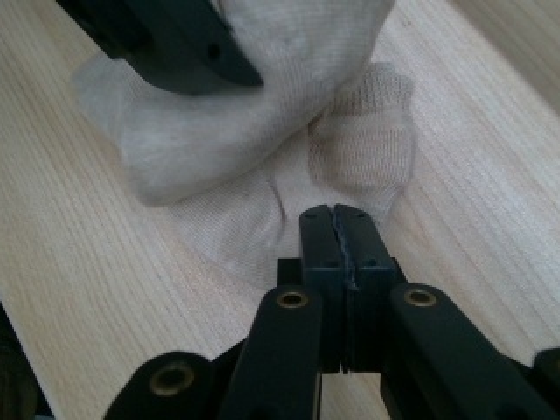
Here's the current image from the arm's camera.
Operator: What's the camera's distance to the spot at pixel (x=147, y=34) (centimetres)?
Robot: 7.0
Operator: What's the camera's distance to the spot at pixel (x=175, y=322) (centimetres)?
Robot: 11.5
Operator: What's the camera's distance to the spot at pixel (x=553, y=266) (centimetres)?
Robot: 10.3
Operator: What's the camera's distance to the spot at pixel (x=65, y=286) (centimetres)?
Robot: 12.3
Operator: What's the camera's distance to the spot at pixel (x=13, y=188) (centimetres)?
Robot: 13.2
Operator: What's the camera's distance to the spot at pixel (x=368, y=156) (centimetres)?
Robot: 10.3
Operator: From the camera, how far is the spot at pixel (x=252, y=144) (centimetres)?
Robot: 8.8
